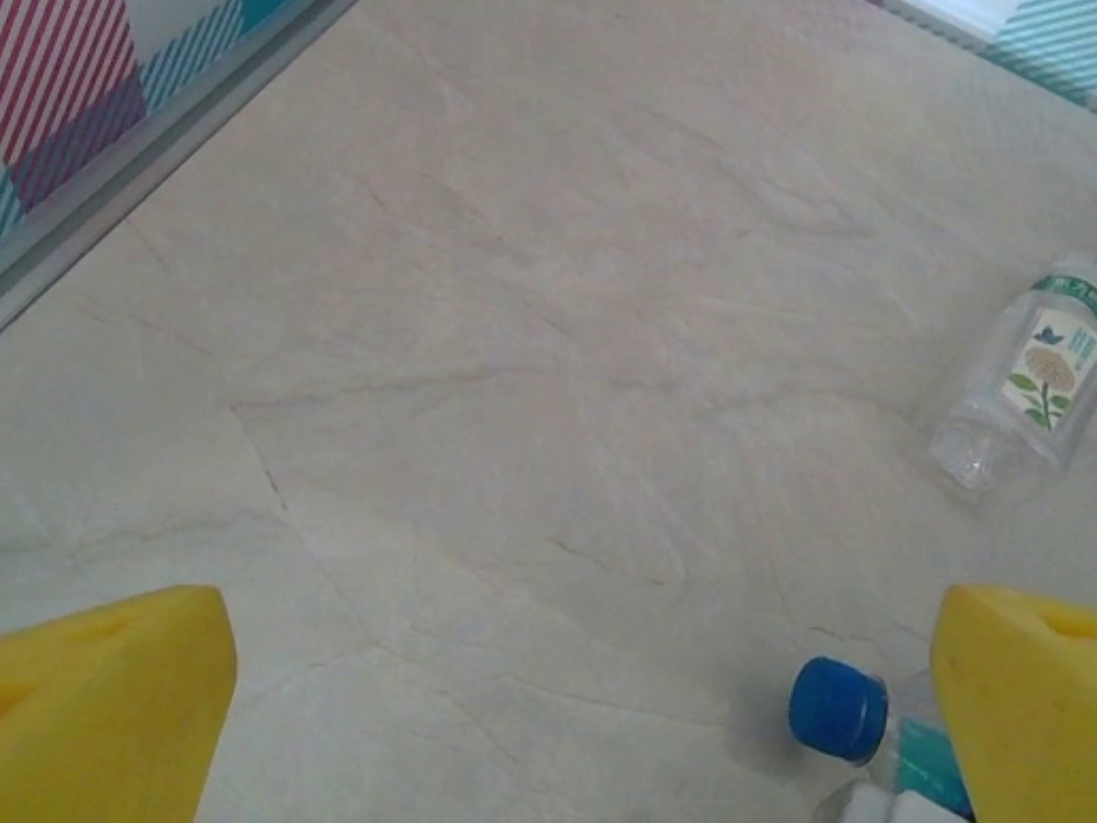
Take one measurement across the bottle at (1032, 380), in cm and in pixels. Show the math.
Real size ≈ 5.7 cm
Edges: (982, 342), (1087, 421)
Size in the image = sqrt((1087 - 982)^2 + (421 - 342)^2) = 131 px
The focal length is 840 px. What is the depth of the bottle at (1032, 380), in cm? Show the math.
Distance from the camera = focal length * real size / size in the image = 840 * 5.7 / 131 = 36.5 cm
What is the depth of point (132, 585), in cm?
28.5
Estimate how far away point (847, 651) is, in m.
0.34
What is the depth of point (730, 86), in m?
0.52
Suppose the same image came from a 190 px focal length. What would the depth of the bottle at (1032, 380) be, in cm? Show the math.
Distance from the camera = focal length * real size / size in the image = 190 * 5.7 / 131 = 8.3 cm
